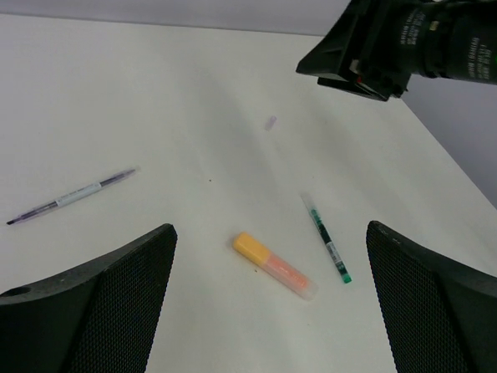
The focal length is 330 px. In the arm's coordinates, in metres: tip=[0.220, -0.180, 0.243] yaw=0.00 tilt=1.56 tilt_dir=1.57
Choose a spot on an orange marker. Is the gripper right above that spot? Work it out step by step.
Orange marker: pixel (245, 245)
Going straight down, the gripper lands at: (185, 348)
Error right in the picture ≈ 0.051 m
Error up in the picture ≈ 0.116 m
Picture right, in the arm's axes = (cos(yaw), sin(yaw)) = (cos(0.00), sin(0.00)) = (1.000, 0.000)
Picture up, in the arm's axes = (-sin(yaw), cos(yaw)) = (0.000, 1.000)
Move = error right × picture right + error up × picture up = 0.051 × (1.000, 0.000) + 0.116 × (0.000, 1.000) = (0.051, 0.116) m
Goal = tip + move = (0.220, -0.180) + (0.051, 0.116) = (0.271, -0.064) m
Length of the move = √(0.051² + 0.116²) = 0.127 m
Lined up (within 0.02 m)? 0.127 ≥ 0.02, so no
